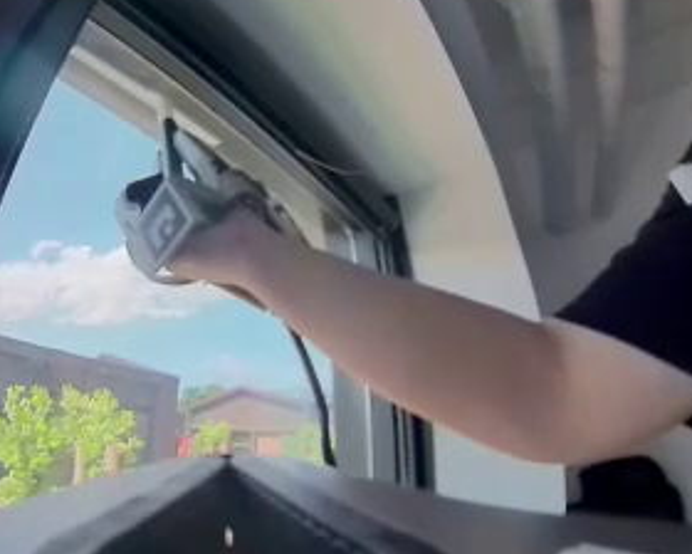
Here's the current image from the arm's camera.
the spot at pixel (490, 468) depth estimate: 69.8cm
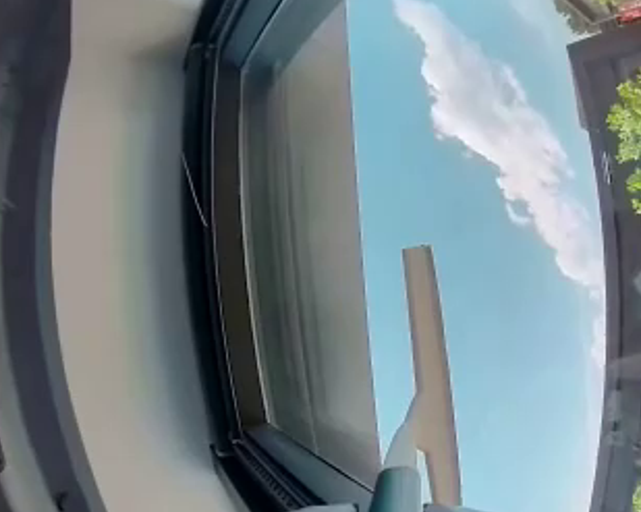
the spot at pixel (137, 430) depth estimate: 50.0cm
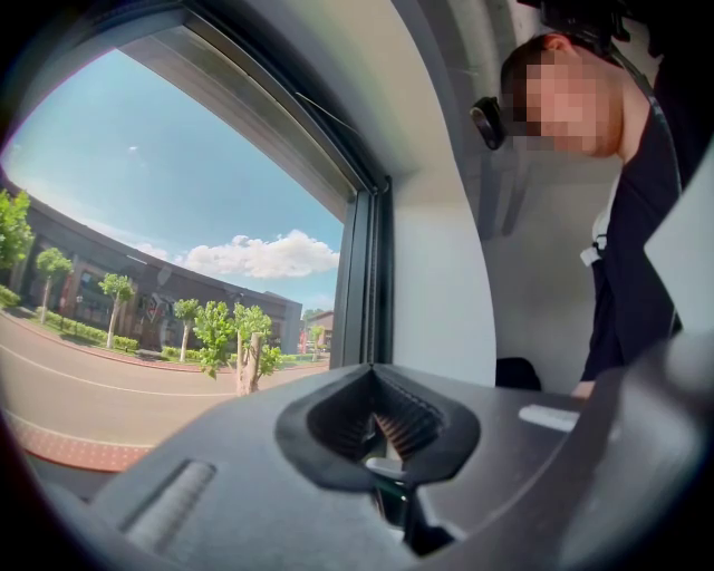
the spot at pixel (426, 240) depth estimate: 45.8cm
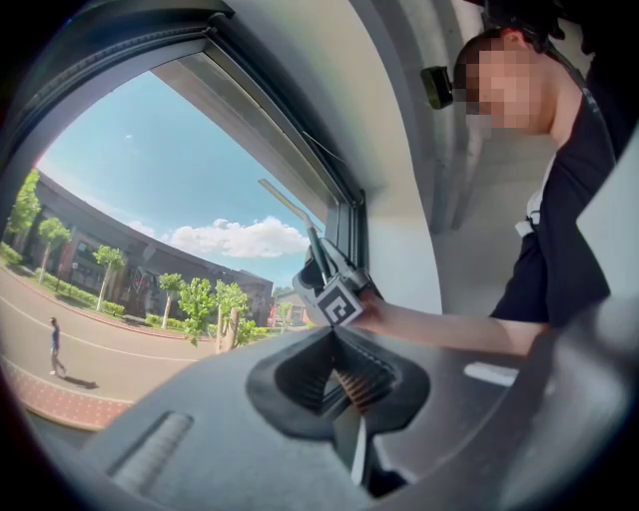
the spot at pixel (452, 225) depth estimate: 116.9cm
